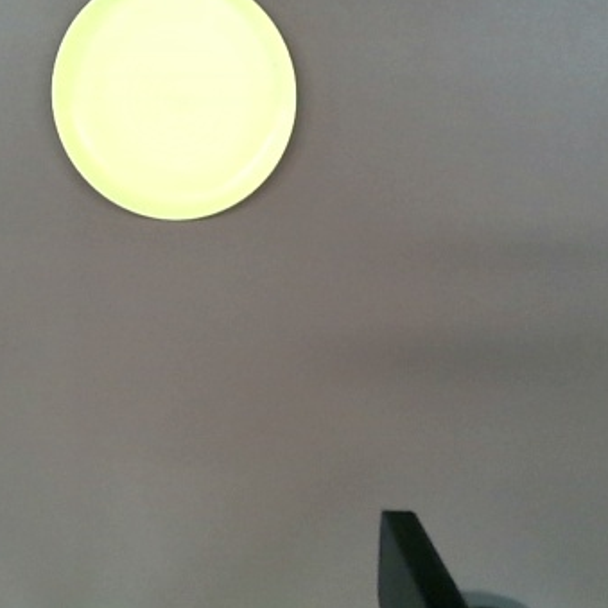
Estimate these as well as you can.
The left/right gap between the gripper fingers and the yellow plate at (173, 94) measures 2.9 centimeters left.
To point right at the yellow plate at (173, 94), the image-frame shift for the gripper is up.
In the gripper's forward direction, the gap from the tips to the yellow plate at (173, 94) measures 39.7 centimeters.
